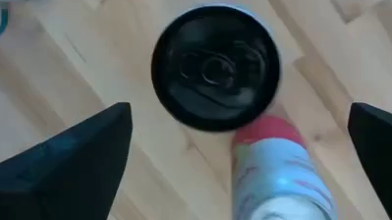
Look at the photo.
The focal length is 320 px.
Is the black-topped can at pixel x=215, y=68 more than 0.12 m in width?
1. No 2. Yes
1. No
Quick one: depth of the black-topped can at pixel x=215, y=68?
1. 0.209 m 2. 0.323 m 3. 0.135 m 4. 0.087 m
3. 0.135 m
